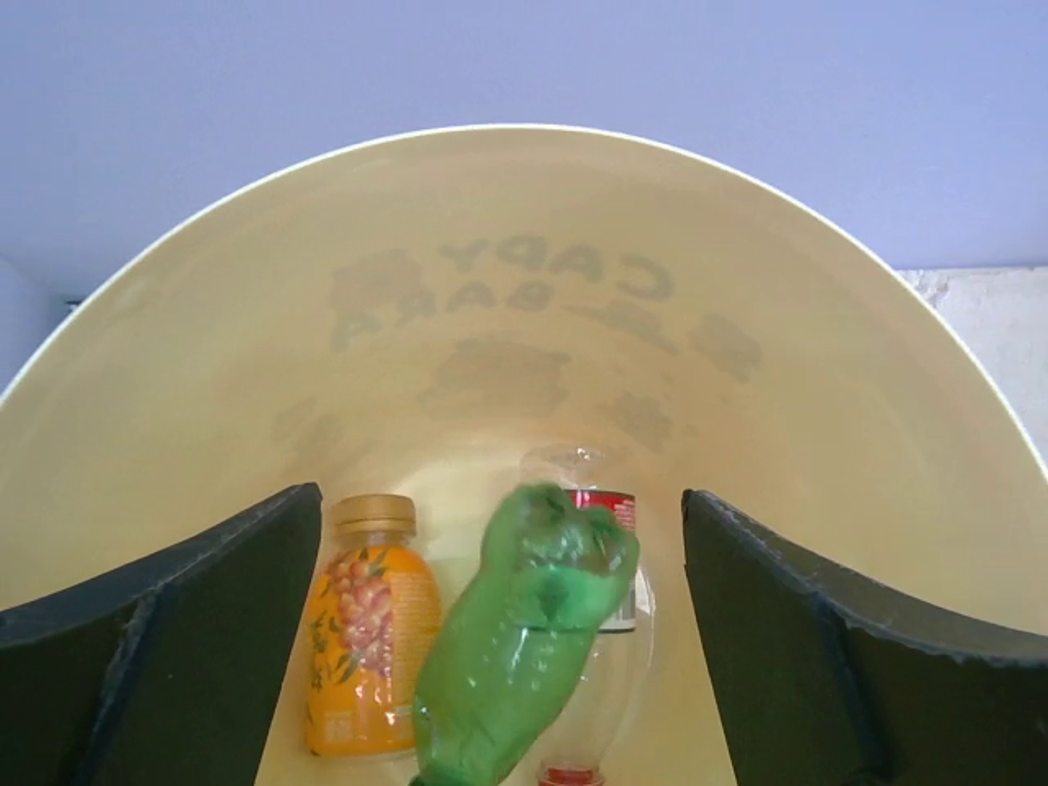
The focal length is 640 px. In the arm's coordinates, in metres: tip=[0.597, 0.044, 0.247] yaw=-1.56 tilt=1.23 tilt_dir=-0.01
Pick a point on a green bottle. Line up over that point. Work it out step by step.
Green bottle: pixel (524, 639)
Where the gripper would land: (491, 567)
Gap right in the image ≈ 0.014 m
Gap up in the image ≈ -0.027 m
Image right, in the arm's axes = (cos(yaw), sin(yaw)) = (cos(-1.56), sin(-1.56)) = (0.011, -1.000)
Image up, in the arm's axes = (-sin(yaw), cos(yaw)) = (1.000, 0.011)
Move = gap right * image right + gap up * image up = 0.014 * (0.011, -1.000) + (-0.027) * (1.000, 0.011) = (-0.027, -0.014) m
New position = tip + move = (0.597, 0.044) + (-0.027, -0.014) = (0.570, 0.030) m
Distance to move = sqrt((-0.027)^2 + (-0.014)^2) = 0.030 m
Lined up before moving (within 0.02 m)? 0.030 >= 0.02, so no
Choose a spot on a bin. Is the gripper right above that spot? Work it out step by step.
Bin: pixel (492, 213)
Where the gripper would land: (491, 567)
Gap right in the image ≈ -0.004 m
Gap up in the image ≈ 0.087 m
Image right, in the arm's axes = (cos(yaw), sin(yaw)) = (cos(-1.56), sin(-1.56)) = (0.011, -1.000)
Image up, in the arm's axes = (-sin(yaw), cos(yaw)) = (1.000, 0.011)
Move = gap right * image right + gap up * image up = -0.004 * (0.011, -1.000) + 0.087 * (1.000, 0.011) = (0.087, 0.005) m
New position = tip + move = (0.597, 0.044) + (0.087, 0.005) = (0.684, 0.049) m
Distance to move = sqrt(0.087^2 + 0.005^2) = 0.087 m
Lined up (within 0.02 m)? 0.087 >= 0.02, so no
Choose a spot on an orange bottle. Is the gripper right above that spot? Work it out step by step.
Orange bottle: pixel (370, 649)
Where the gripper would land: (491, 567)
Gap right in the image ≈ -0.050 m
Gap up in the image ≈ -0.030 m
Image right, in the arm's axes = (cos(yaw), sin(yaw)) = (cos(-1.56), sin(-1.56)) = (0.011, -1.000)
Image up, in the arm's axes = (-sin(yaw), cos(yaw)) = (1.000, 0.011)
Move = gap right * image right + gap up * image up = -0.050 * (0.011, -1.000) + (-0.030) * (1.000, 0.011) = (-0.031, 0.050) m
New position = tip + move = (0.597, 0.044) + (-0.031, 0.050) = (0.566, 0.094) m
Distance to move = sqrt((-0.031)^2 + 0.050^2) = 0.059 m
Lined up (within 0.02 m)? 0.059 >= 0.02, so no
